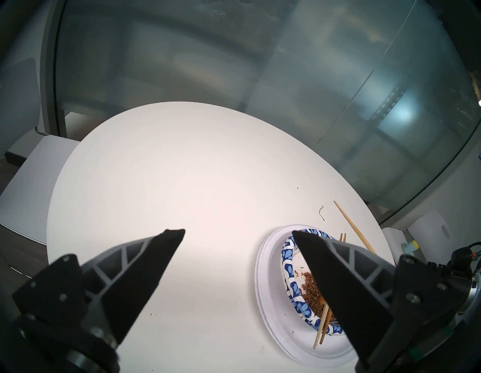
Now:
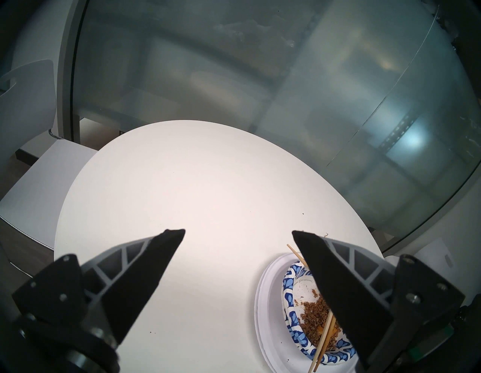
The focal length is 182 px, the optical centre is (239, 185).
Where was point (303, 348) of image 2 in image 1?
[307, 319]
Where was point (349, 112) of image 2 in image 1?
[338, 85]
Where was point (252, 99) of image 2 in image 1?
[239, 77]
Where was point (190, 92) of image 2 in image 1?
[175, 74]
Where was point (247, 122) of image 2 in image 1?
[236, 101]
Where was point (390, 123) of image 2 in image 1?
[380, 95]
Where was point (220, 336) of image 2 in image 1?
[223, 311]
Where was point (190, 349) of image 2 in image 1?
[194, 327]
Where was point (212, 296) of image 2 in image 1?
[213, 273]
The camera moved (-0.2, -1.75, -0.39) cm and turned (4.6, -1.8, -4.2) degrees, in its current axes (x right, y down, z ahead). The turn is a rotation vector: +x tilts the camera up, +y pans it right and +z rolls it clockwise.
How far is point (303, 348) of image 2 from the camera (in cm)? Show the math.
Same point in image 1: (307, 319)
Lens distortion: too large to triangulate
Depth ~ 20.9 cm
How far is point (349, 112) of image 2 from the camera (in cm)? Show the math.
Same point in image 1: (338, 85)
Lens distortion: too large to triangulate
Depth ~ 80.4 cm
